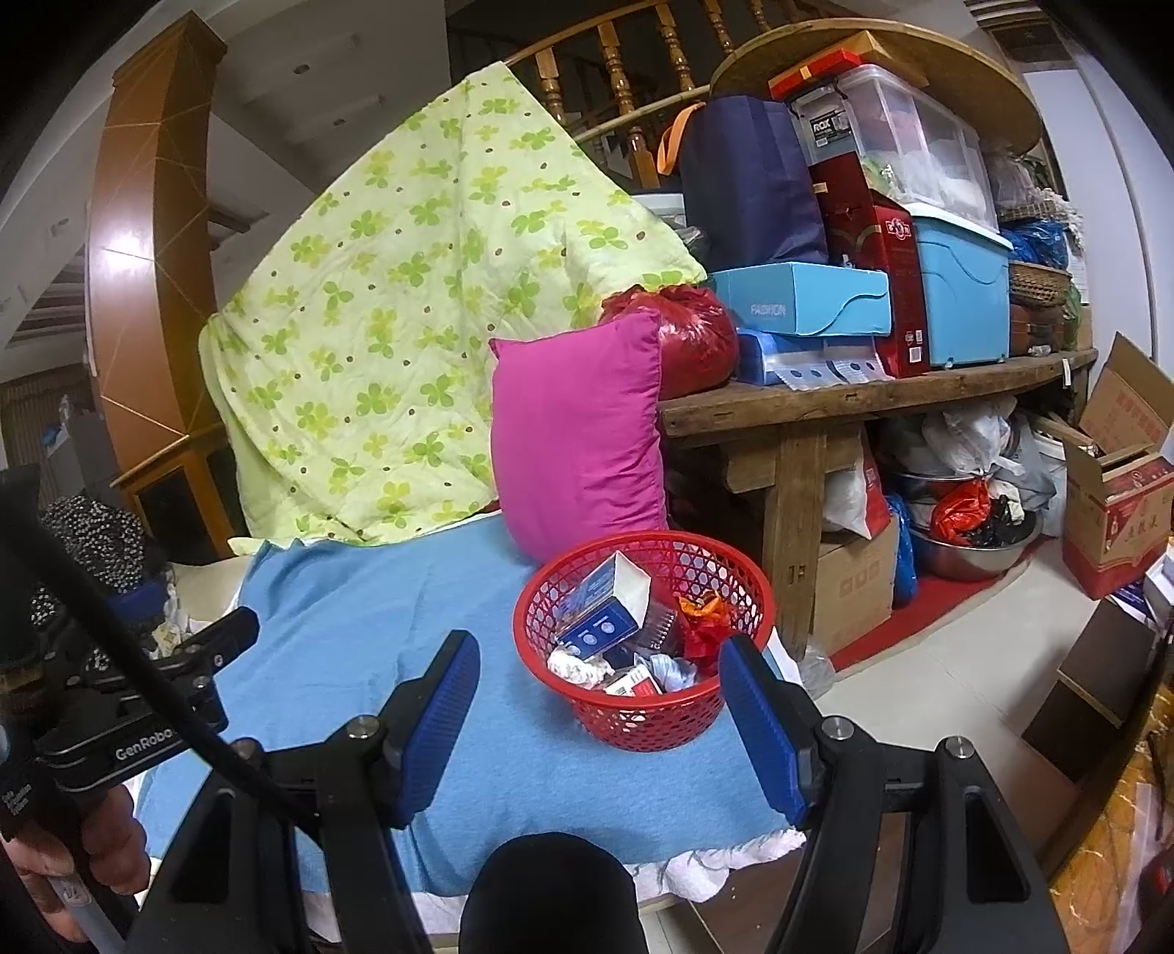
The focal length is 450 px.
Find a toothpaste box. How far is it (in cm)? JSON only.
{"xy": [605, 607], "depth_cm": 37.0}
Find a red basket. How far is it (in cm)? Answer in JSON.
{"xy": [695, 564], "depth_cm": 49.6}
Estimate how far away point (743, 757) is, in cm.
39.1
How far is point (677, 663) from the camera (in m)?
0.386
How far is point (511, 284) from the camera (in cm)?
85.2
